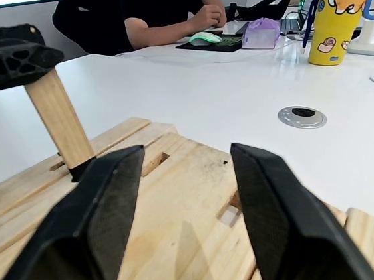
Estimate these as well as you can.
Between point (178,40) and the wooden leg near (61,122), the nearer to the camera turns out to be the wooden leg near (61,122).
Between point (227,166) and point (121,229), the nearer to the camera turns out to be point (121,229).
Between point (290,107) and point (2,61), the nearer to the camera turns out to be point (2,61).
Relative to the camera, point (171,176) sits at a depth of 17.3 cm.
